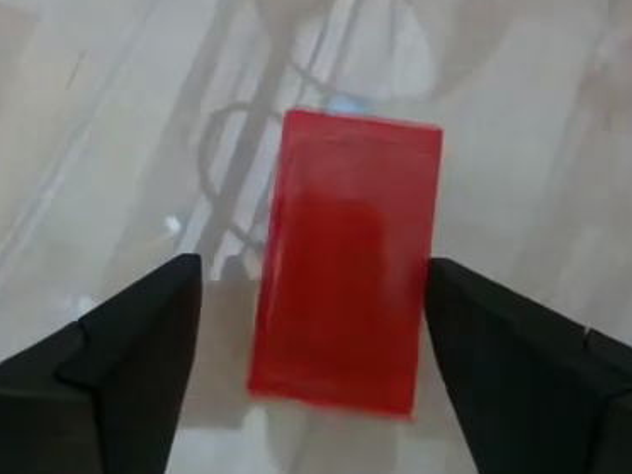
the red block sideways correction ... Right by 8 mm
range to the red block ... 113 mm
